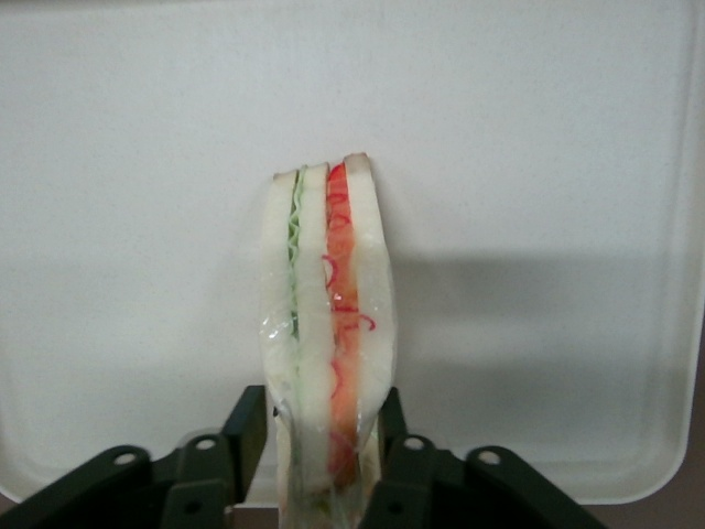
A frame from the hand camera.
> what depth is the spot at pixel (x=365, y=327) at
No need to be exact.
About 15 centimetres.
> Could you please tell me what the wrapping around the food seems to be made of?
It seems to be made of clear, thin plastic.
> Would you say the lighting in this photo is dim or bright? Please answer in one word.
Dim
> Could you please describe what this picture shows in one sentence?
A black two-fingered gripper is at a clear-wrapped sandwich with green and red-orange fillings, over a white tray.
